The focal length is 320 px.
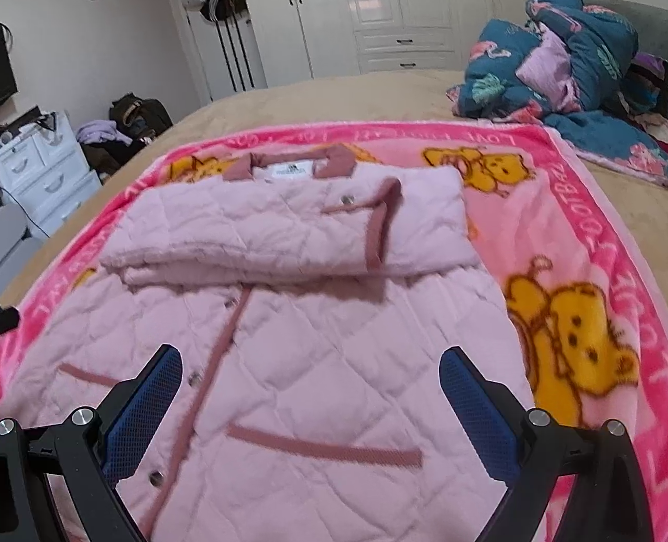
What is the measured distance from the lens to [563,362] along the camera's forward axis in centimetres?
23.3

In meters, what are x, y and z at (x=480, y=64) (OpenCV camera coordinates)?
(0.456, -0.611, 0.738)

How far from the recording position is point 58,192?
114.3 centimetres

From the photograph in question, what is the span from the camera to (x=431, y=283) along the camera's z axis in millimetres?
303

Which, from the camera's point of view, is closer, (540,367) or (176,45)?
(540,367)

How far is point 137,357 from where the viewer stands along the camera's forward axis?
0.906ft

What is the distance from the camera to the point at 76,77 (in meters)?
1.36

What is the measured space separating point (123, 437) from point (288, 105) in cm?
125.3

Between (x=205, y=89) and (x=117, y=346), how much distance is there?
11.815 ft

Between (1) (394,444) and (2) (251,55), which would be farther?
(2) (251,55)

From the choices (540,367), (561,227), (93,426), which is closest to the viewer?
(93,426)

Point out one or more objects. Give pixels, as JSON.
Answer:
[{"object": "crumpled teal flamingo-print quilt", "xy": [562, 65]}]

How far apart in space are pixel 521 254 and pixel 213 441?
38.2 centimetres

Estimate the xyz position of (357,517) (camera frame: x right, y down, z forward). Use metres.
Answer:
(0.018, 0.154, 0.155)

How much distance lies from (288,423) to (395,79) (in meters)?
1.50

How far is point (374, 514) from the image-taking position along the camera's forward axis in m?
0.16

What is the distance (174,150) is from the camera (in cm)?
84.1

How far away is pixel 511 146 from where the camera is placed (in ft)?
1.93
